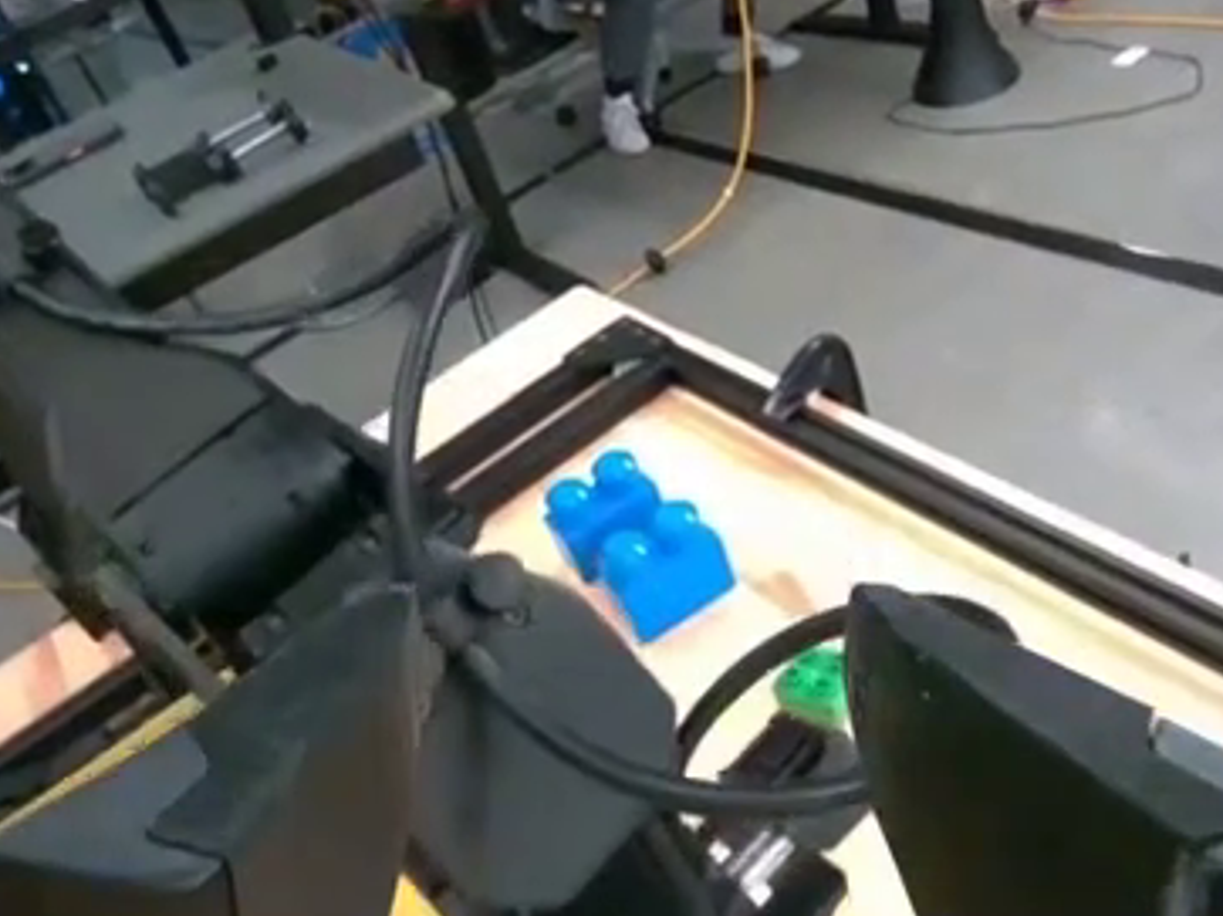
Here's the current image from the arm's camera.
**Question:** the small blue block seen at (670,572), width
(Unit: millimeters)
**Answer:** I'd estimate 63 millimeters.

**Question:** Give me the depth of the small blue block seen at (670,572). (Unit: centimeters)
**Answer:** It's roughly 58.2 centimeters from the lens.

